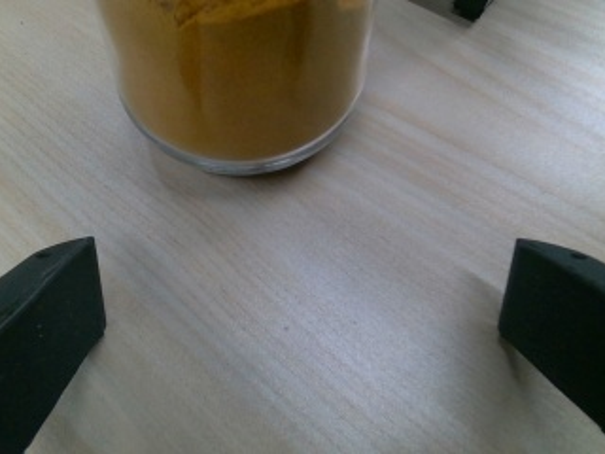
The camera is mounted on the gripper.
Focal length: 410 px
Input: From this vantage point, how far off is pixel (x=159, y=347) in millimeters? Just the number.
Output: 105
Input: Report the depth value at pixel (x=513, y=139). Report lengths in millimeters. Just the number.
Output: 154
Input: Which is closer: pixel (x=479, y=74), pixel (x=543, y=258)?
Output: pixel (x=543, y=258)
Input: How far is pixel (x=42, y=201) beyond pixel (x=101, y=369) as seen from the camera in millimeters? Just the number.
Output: 21
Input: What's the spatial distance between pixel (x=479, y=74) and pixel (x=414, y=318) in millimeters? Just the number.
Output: 108
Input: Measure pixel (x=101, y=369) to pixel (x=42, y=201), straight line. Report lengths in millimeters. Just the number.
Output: 58
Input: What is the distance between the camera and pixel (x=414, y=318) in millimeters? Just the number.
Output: 117
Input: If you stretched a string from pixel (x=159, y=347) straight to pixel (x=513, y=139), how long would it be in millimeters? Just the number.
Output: 138
